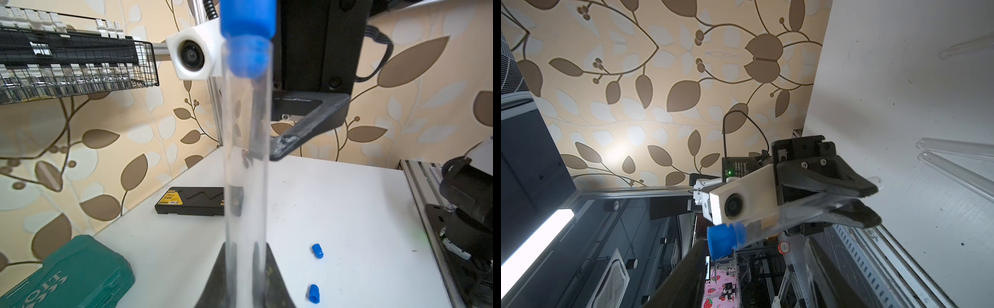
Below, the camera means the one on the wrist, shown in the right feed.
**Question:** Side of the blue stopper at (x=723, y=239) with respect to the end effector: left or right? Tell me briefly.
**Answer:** Looks like left.

